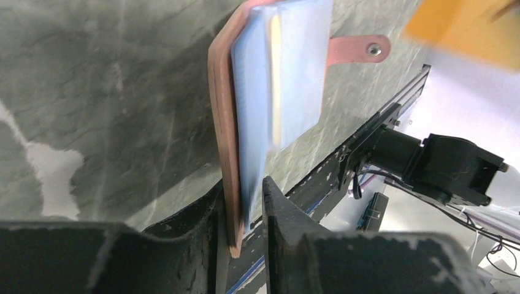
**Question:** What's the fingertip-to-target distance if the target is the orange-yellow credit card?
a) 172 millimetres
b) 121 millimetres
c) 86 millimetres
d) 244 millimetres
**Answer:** b

